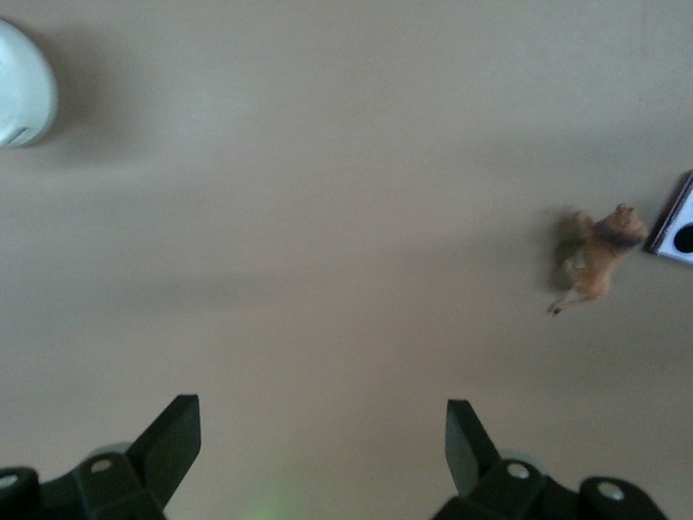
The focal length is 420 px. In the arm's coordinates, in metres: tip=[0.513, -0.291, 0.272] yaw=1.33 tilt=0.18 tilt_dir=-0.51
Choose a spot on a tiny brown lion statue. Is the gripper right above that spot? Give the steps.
Tiny brown lion statue: at (614, 235)
Where the gripper would land: (352, 253)
Gap right in the picture ≈ 0.238 m
Gap up in the picture ≈ 0.026 m
Picture right, in the arm's axes = (cos(yaw), sin(yaw)) = (cos(1.33), sin(1.33)) = (0.238, 0.971)
Picture up, in the arm's axes = (-sin(yaw), cos(yaw)) = (-0.971, 0.238)
Move = gap right × picture right + gap up × picture up = 0.238 × (0.238, 0.971) + 0.026 × (-0.971, 0.238) = (0.031, 0.237) m
Target = tip + move = (0.513, -0.291) + (0.031, 0.237) = (0.544, -0.054) m
Distance to move = √(0.031² + 0.237²) = 0.239 m
Lined up (within 0.02 m)? 0.239 ≥ 0.02, so no
